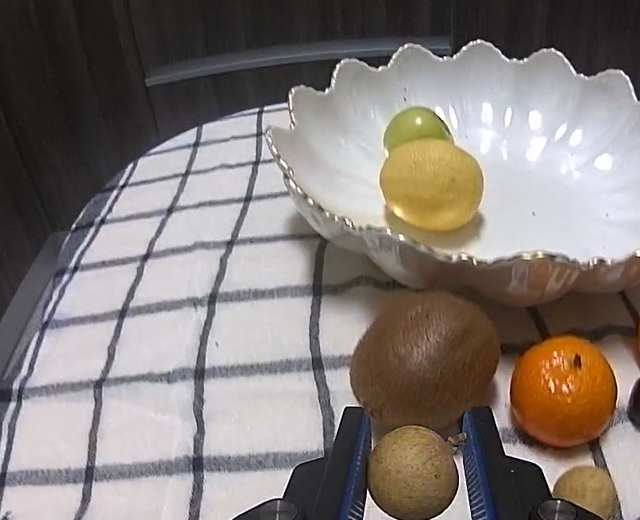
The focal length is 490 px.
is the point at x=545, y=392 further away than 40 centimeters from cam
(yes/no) no
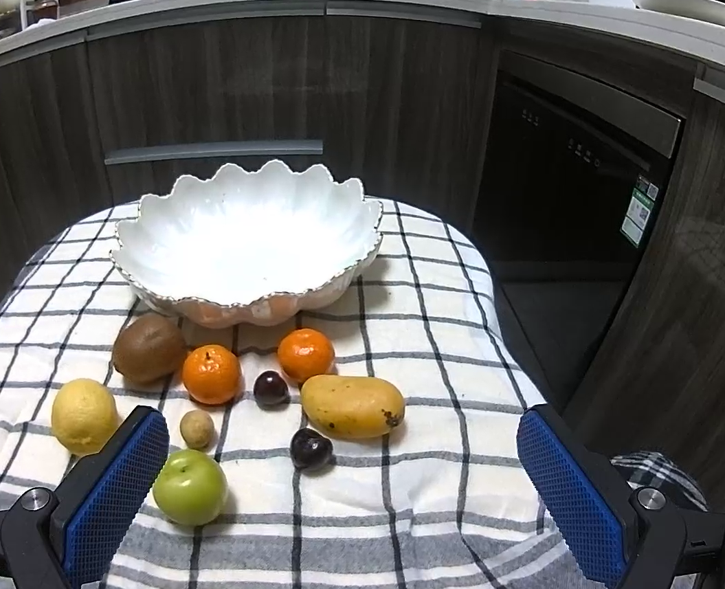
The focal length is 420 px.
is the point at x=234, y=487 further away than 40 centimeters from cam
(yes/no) no
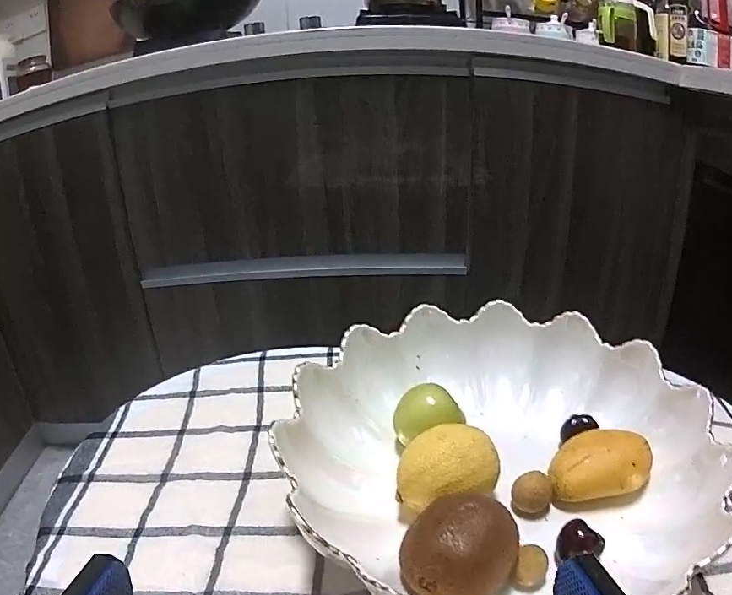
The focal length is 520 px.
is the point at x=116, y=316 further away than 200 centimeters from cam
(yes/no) no
